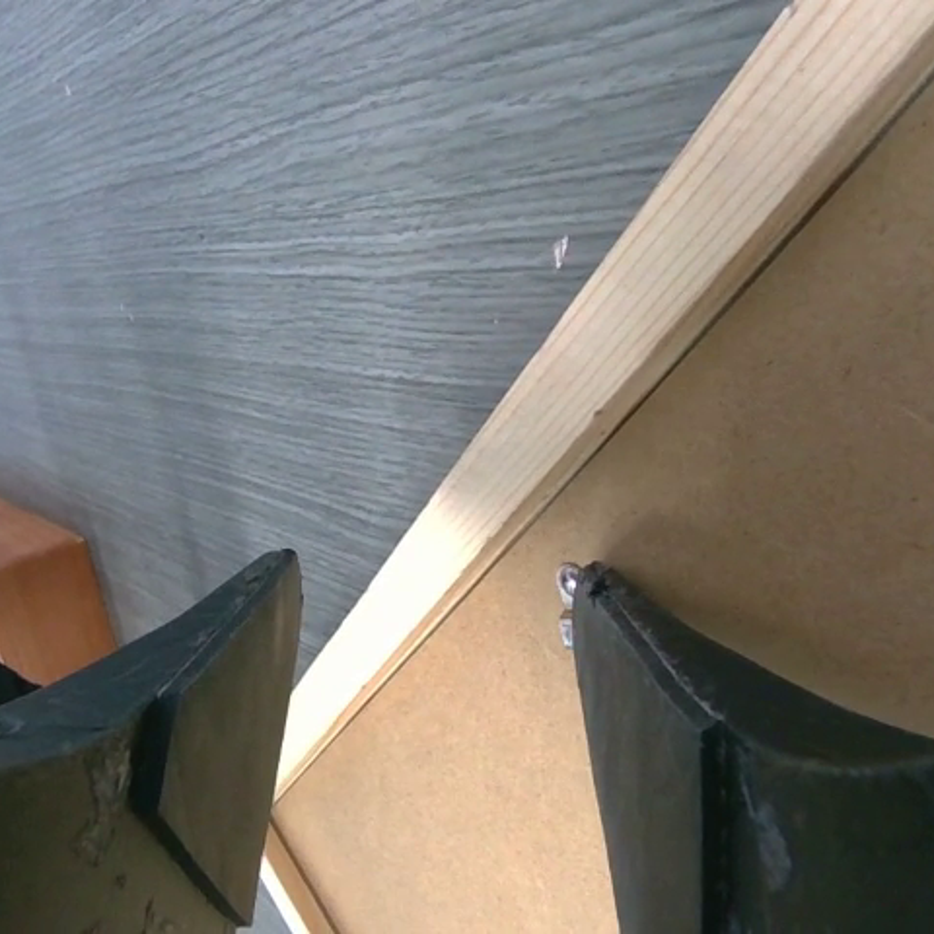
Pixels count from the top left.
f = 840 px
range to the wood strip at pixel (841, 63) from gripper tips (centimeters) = 9.7
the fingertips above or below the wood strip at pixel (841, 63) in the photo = below
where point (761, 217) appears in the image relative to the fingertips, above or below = above
